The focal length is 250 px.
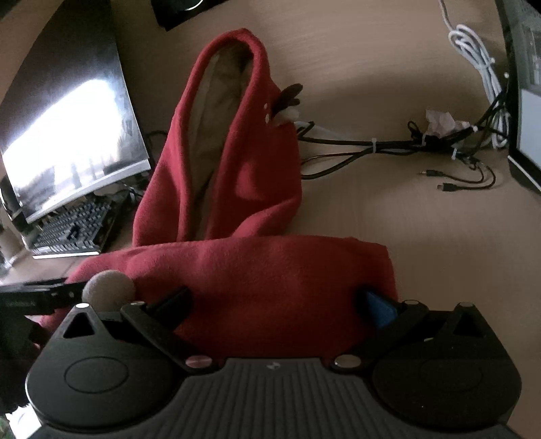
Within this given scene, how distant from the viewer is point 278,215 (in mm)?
232

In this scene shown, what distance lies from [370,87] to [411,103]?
6.2 centimetres

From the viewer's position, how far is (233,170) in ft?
0.753

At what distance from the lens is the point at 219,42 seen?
0.182 m

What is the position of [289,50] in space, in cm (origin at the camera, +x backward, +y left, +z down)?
(-28.6, -1.9, -23.2)

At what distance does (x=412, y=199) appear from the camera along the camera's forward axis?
23.9 centimetres

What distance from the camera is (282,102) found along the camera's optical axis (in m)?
0.249

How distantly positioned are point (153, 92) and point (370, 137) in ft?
1.200

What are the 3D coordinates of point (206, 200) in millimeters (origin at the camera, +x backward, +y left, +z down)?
(-249, 69, -23)

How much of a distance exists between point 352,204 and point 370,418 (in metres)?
0.242

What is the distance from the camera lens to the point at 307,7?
23.9 cm

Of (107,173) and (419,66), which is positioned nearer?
(419,66)

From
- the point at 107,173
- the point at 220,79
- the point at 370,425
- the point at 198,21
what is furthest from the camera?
the point at 107,173

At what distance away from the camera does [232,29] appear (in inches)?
11.00

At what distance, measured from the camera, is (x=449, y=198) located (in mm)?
222

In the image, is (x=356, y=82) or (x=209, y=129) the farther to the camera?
(x=356, y=82)

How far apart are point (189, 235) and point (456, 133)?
1.129 ft

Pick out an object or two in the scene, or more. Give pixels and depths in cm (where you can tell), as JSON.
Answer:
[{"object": "hood", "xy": [230, 142], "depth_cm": 21.7}, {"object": "pom-pom", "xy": [108, 289]}]
